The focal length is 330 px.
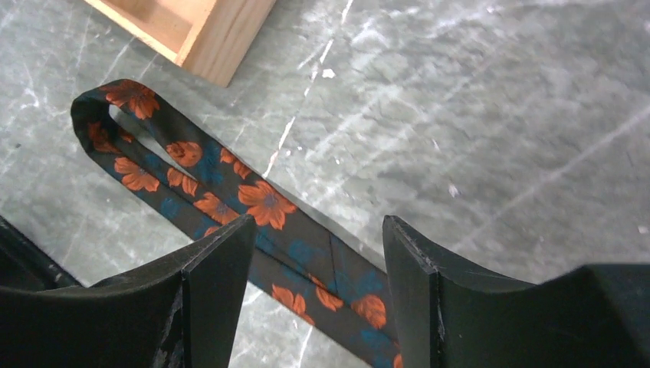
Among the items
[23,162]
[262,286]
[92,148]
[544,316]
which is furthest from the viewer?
[23,162]

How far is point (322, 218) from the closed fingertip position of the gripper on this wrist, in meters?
0.079

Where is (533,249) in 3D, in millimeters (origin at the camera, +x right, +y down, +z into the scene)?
(117, 39, 191)

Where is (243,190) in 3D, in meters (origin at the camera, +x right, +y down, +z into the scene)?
(-0.062, 0.006, 0.234)

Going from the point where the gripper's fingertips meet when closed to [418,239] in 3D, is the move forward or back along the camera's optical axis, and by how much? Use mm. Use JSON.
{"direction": "back", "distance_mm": 40}

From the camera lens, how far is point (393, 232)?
0.120 meters

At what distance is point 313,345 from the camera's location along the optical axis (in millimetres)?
230

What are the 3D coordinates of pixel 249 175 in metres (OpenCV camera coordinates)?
(-0.058, -0.005, 0.237)

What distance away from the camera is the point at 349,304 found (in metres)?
0.211

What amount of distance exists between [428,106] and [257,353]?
210 millimetres

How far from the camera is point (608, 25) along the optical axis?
0.590 ft

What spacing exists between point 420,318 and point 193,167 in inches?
7.77

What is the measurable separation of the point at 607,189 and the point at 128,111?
298 mm

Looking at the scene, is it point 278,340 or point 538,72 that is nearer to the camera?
point 538,72

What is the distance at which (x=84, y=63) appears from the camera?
0.291 m

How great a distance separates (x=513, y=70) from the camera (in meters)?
0.193

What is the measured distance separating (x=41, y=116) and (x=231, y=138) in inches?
8.20

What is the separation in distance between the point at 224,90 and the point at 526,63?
0.203 m

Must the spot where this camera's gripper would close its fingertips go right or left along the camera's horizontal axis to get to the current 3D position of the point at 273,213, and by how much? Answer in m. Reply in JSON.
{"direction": "left", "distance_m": 0.034}

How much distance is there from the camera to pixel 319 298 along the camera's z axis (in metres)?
0.221

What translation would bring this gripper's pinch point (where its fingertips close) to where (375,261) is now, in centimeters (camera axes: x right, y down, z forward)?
(3.5, 3.3, 6.8)

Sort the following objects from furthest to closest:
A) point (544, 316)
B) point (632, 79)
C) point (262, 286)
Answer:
point (262, 286), point (632, 79), point (544, 316)

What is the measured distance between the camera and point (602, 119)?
0.592 ft

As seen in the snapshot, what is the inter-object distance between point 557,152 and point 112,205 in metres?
0.333

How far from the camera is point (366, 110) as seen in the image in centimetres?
21.8

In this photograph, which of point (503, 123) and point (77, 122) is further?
point (77, 122)

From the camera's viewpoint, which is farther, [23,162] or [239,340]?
[23,162]
